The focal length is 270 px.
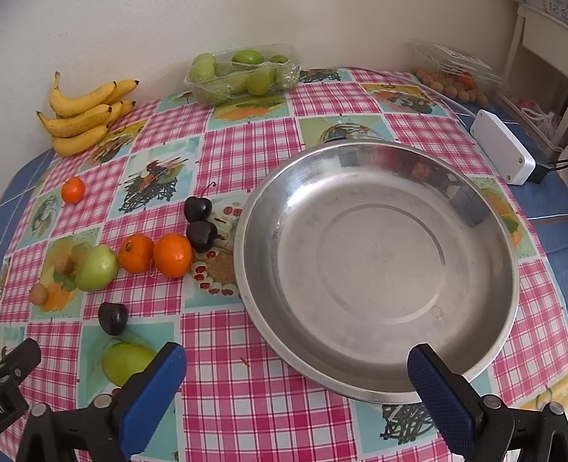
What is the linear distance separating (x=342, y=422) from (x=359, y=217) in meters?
0.171

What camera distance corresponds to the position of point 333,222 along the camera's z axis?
23.5 centimetres

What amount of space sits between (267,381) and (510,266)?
213mm

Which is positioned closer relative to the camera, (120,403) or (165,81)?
(120,403)

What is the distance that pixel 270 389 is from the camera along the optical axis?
0.159 m

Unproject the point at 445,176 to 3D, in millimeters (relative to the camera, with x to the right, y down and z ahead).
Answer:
(158, -59, 226)

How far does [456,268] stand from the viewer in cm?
19.6

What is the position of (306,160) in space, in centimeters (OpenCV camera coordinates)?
(2.1, -6.6, 24.4)

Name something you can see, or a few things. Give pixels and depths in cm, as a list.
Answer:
- empty steel dish (376, 272): 20.3 cm
- white box (502, 146): 25.1 cm

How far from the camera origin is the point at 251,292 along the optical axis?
0.170 metres

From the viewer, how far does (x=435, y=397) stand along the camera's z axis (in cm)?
6.7

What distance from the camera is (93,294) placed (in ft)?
0.714

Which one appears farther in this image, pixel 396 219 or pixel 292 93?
pixel 292 93

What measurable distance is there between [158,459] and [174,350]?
0.450ft

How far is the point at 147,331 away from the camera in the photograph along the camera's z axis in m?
0.192

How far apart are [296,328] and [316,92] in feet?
1.187

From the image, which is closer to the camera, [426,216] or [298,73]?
[426,216]

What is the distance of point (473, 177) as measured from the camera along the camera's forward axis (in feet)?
0.849
